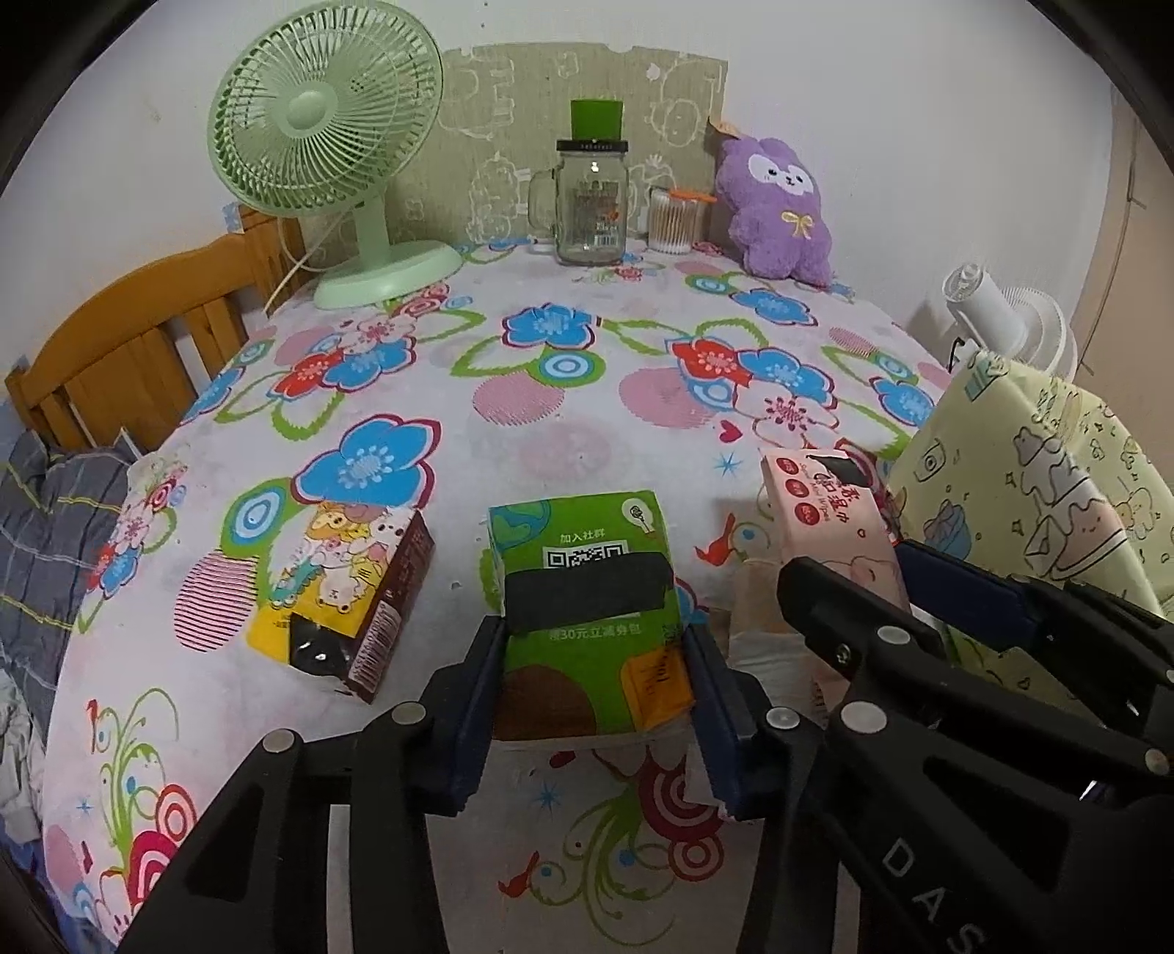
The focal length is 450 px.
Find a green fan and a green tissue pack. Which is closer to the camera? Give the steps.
Green fan: at (331, 169), depth ≈ 23.9 cm
Green tissue pack: at (588, 610), depth ≈ 11.0 cm
Depths: 11.0 < 23.9
Closer to the camera: green tissue pack
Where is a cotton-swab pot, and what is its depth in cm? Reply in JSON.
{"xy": [676, 221], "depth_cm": 43.7}
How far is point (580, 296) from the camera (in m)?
0.354
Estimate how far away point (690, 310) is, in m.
0.345
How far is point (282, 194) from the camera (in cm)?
23.8
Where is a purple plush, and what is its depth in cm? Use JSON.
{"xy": [778, 213], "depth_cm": 39.0}
